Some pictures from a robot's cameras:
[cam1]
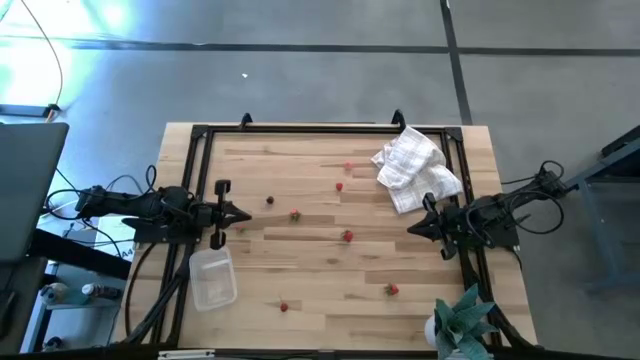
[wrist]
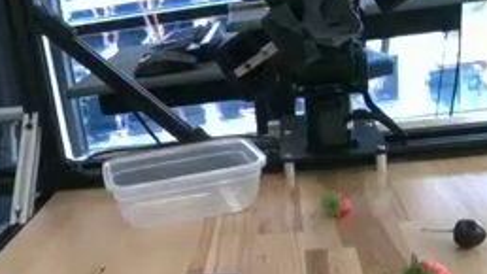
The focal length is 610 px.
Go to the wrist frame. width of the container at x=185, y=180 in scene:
15.5cm
